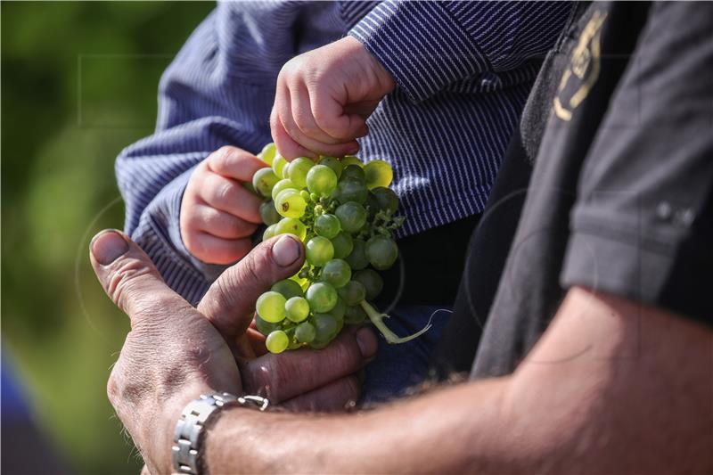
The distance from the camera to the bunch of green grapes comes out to 30.3 inches.
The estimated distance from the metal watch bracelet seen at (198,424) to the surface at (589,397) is 9.4 inches.
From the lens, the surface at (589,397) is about 24.0 inches away.
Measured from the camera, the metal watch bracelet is 28.9 inches away.
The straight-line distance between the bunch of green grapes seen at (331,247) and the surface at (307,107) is 3.6 inches.
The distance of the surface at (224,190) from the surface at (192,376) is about 5.6 inches.
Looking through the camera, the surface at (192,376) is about 30.9 inches away.
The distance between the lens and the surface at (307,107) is 31.2 inches.
